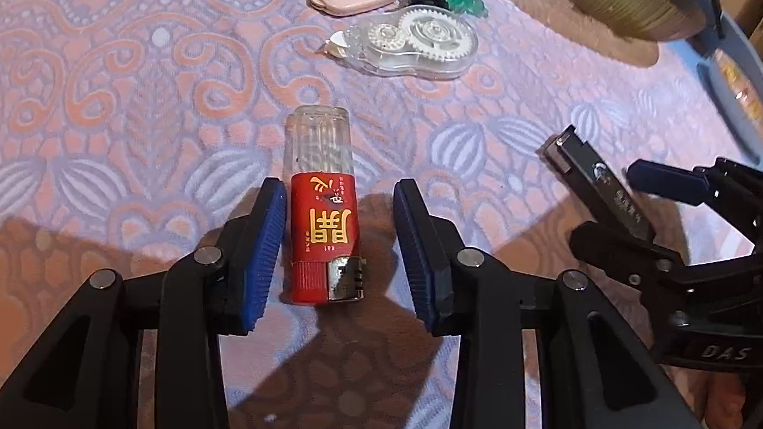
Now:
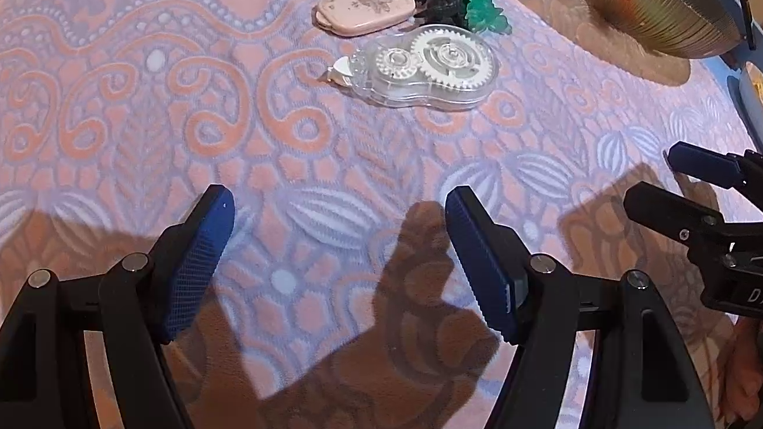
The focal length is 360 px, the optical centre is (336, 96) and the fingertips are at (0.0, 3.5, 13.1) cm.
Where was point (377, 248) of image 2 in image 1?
[379, 198]
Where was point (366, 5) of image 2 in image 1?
out of view
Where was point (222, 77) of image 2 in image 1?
[226, 50]
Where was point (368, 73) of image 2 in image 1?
[361, 45]
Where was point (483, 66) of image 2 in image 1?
[464, 40]
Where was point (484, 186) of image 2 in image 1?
[470, 145]
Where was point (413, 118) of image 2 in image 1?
[403, 85]
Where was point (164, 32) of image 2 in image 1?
[167, 12]
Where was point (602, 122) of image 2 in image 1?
[574, 94]
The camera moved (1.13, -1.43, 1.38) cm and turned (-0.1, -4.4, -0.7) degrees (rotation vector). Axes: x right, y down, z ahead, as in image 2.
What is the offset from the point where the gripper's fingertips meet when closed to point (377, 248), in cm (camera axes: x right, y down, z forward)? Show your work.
Same point in image 1: (379, 198)
Lens distortion: too large to triangulate
Depth ≈ 11.4 cm
Right of the camera ≈ 1.4 cm
Down from the camera ≈ 5.2 cm
From the fingertips = (right, down, depth) - fingertips = (1.4, 5.2, 11.4) - (0.0, 3.5, 13.1) = (1.4, 1.7, -1.7) cm
Between the fingers? maybe
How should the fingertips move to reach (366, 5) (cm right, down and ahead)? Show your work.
Same point in image 1: out of view, so can't triangulate
Depth ≈ 18.5 cm
Right of the camera = (x - centre x) * depth / focal length = (366 - 336) * 18.5 / 360 = 1.5 cm
Down from the camera = (y - centre y) * depth / focal length = (5 - 96) * 18.5 / 360 = -4.7 cm
From the fingertips = (right, down, depth) - fingertips = (1.5, -4.7, 18.5) - (0.0, 3.5, 13.1) = (1.5, -8.2, 5.4) cm
Between the fingers? no
